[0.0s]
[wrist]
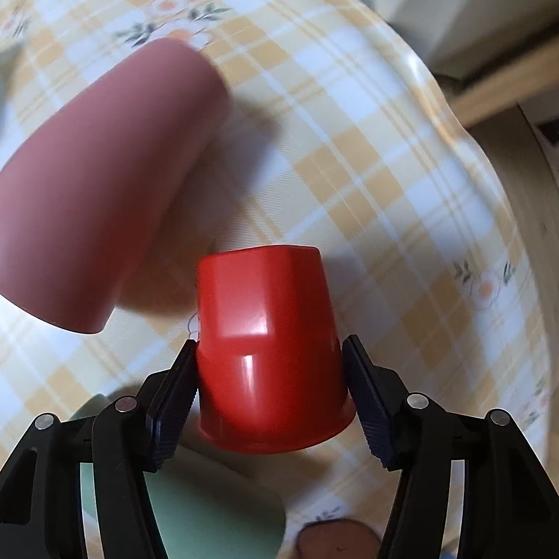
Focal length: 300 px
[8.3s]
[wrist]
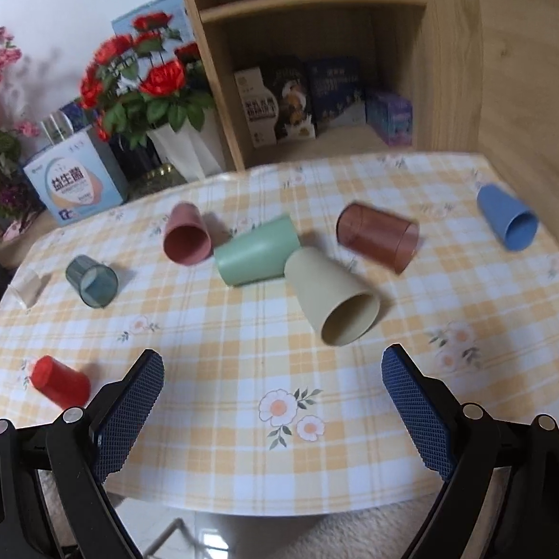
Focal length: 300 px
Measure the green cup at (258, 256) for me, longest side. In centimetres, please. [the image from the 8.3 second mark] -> about 10.5 cm
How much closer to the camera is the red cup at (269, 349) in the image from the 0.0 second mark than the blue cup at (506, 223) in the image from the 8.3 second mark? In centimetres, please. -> 21.4 cm
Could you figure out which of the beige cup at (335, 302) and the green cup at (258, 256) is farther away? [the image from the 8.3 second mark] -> the green cup
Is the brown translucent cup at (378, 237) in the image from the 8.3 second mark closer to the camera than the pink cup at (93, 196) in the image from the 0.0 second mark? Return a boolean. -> false
